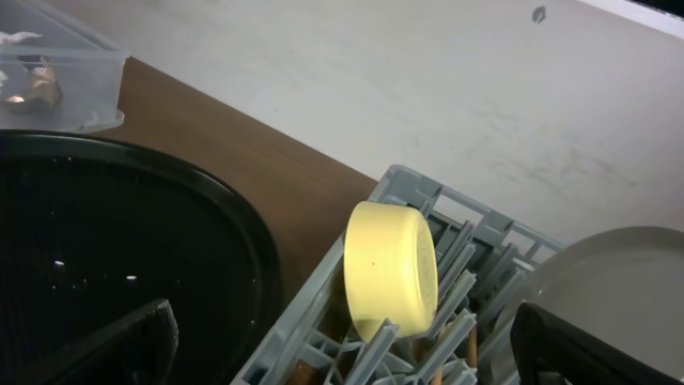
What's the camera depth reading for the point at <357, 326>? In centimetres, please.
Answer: about 25.4 cm
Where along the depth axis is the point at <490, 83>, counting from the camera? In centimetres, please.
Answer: about 53.4 cm
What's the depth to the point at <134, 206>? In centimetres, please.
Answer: about 35.6 cm
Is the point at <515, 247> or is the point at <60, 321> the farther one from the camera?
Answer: the point at <515, 247>
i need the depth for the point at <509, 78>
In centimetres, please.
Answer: about 52.3 cm
